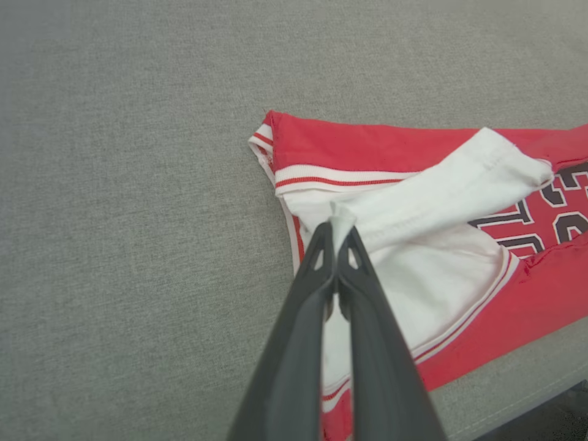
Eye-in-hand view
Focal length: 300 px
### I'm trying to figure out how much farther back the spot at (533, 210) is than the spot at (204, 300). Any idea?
0.044 metres.

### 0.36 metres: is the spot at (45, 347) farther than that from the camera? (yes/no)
No.

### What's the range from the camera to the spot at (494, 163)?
0.202 metres.

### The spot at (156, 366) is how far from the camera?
0.161 metres.

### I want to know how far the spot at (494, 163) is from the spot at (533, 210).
0.056 metres.

